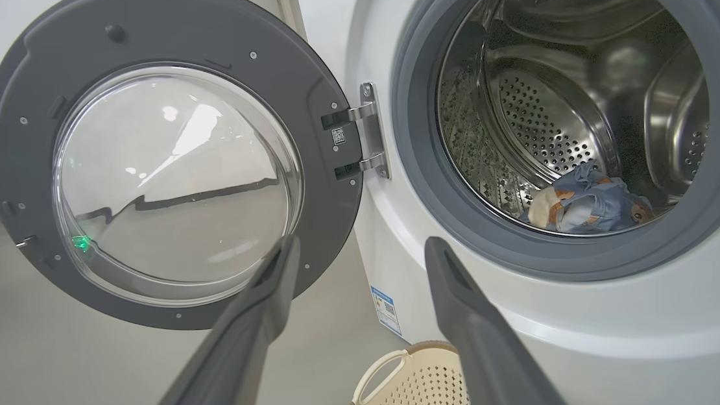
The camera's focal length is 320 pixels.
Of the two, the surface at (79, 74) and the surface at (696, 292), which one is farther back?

surface at (79, 74)

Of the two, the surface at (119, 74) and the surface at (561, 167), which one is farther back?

surface at (561, 167)

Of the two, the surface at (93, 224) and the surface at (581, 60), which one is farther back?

surface at (581, 60)

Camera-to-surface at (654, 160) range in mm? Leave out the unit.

483

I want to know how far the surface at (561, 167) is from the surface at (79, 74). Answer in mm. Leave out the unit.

718

